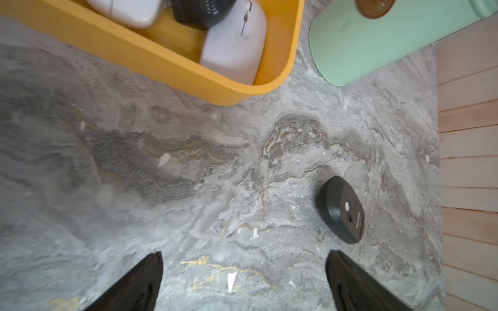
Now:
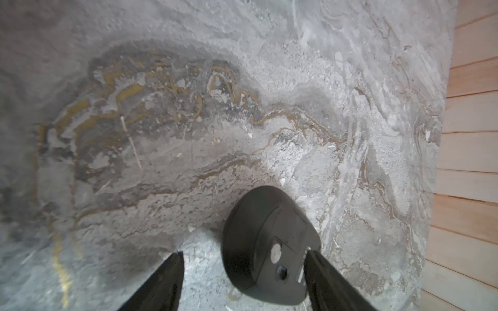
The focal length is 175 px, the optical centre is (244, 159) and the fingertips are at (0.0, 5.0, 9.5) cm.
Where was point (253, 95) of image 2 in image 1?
[324, 134]
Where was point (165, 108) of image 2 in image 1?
[294, 140]
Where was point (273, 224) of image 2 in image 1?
[344, 192]
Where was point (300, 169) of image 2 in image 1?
[347, 173]
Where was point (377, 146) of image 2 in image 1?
[390, 163]
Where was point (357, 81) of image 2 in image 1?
[373, 125]
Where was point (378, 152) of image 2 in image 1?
[391, 167]
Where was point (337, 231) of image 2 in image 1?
[370, 216]
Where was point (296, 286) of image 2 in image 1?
[355, 228]
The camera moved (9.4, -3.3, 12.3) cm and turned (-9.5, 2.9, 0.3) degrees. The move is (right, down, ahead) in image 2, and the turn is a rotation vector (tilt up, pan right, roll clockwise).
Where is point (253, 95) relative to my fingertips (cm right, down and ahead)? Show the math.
Same point in image 1: (324, 134)
Lens distortion: small
Without the rotation = (324, 134) rotated by (9.5, -2.9, -0.3) degrees = (316, 104)
Shift in x = 316 - 253 = 63 px
Pixels from centre = 316 - 244 = 72 px
Depth = (focal length × move right - pixels from centre × move ahead) / shift = (175 × 9.4 - 72 × 12.3) / 63 = (1645 - 885.6) / 63 = 759.4 / 63 = 12.1 cm
Right of the camera ≈ 0.6 cm
Down from the camera ≈ -4.1 cm
Offset = (right, down, depth) - fingertips = (0.6, -4.1, 12.1) - (0.0, 5.0, 9.5) = (0.6, -9.1, 2.6) cm
Between the fingers? no
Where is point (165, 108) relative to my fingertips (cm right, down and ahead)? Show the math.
Same point in image 1: (294, 140)
Lens distortion: small
Without the rotation = (294, 140) rotated by (9.5, -2.9, -0.3) degrees = (286, 110)
Shift in x = 286 - 165 = 121 px
Pixels from centre = 286 - 244 = 42 px
Depth = (focal length × move right - pixels from centre × move ahead) / shift = (175 × 9.4 - 42 × 12.3) / 121 = (1645 - 516.6) / 121 = 1128.4 / 121 = 9.3 cm
Right of the camera ≈ -4.2 cm
Down from the camera ≈ -2.5 cm
Offset = (right, down, depth) - fingertips = (-4.2, -2.5, 9.3) - (0.0, 5.0, 9.5) = (-4.2, -7.5, -0.2) cm
Between the fingers? no
